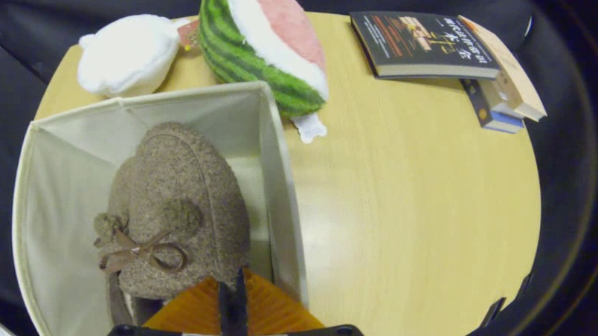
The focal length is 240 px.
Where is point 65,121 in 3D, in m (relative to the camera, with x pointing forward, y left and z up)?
(0.111, 0.169, 0.042)

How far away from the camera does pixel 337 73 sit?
0.356 meters

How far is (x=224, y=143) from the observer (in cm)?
21.6

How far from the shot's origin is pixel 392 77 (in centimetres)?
36.0

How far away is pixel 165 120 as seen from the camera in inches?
5.87

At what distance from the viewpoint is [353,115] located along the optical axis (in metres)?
0.330

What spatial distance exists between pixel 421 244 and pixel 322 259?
146 millimetres

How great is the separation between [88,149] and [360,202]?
309 mm

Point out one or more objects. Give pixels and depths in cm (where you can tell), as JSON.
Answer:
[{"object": "shoe", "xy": [175, 207]}, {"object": "box", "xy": [55, 194], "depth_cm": 12.2}]

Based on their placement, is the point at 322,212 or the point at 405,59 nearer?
the point at 322,212

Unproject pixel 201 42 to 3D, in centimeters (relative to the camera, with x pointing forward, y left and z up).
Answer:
(24.4, 11.2, 18.5)

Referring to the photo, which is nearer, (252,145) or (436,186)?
(252,145)

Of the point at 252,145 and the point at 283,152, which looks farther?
the point at 252,145

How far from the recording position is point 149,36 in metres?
0.217

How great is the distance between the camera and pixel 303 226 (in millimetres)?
267

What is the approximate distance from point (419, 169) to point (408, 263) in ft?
0.489

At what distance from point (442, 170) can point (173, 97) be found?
0.370m

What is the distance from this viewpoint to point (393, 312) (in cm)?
24.9
